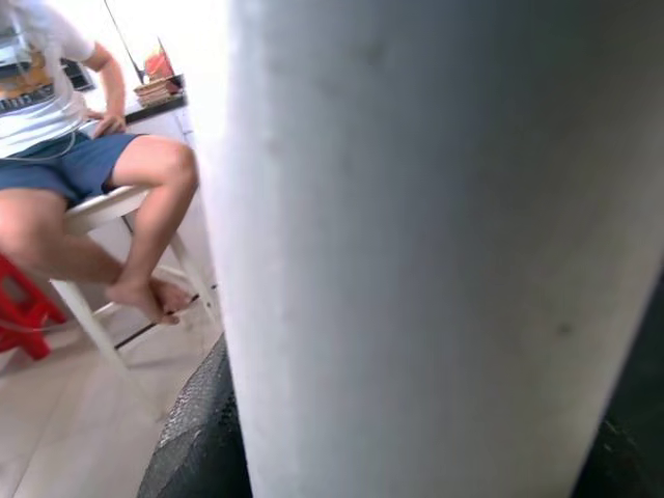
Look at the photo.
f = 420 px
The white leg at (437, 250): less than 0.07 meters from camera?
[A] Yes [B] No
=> [A]
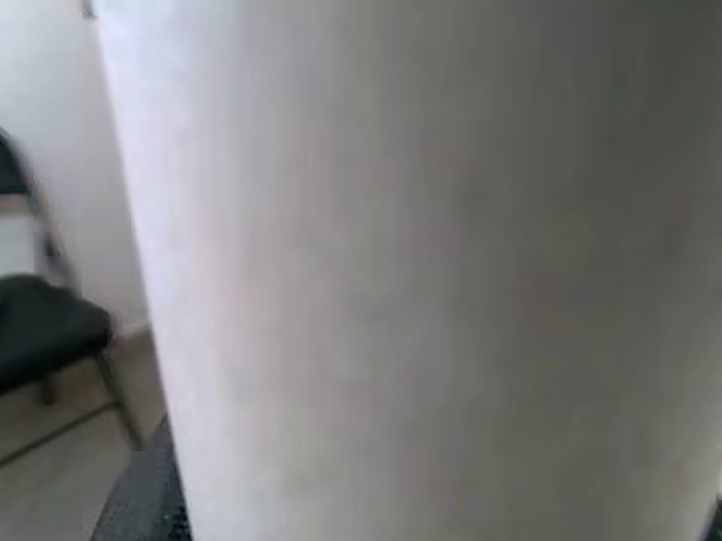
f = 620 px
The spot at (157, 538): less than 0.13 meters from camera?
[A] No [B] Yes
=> [B]
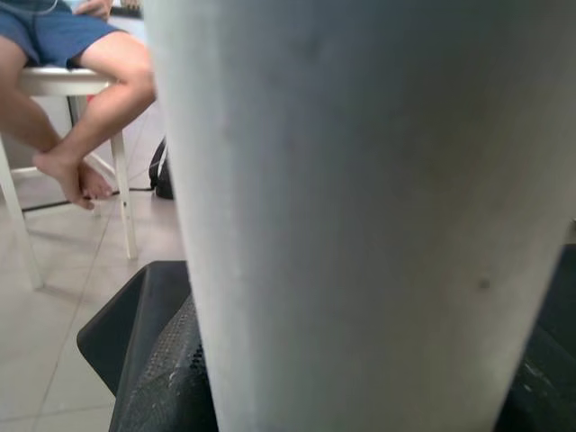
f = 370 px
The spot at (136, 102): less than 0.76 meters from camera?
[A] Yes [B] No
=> [B]
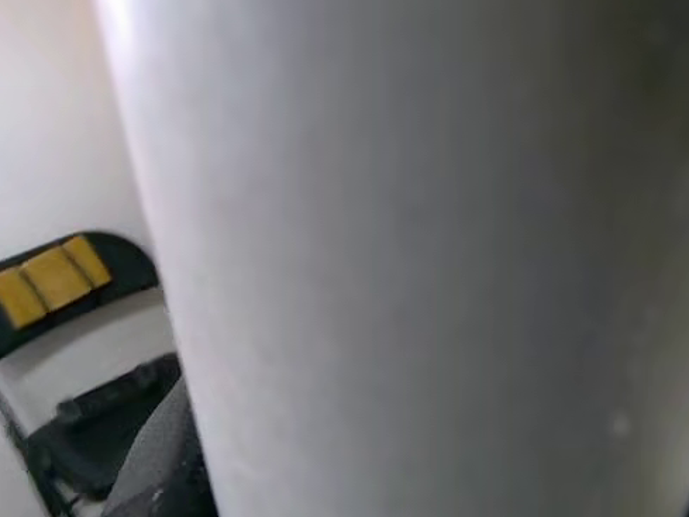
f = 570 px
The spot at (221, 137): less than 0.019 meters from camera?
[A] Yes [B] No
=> [B]
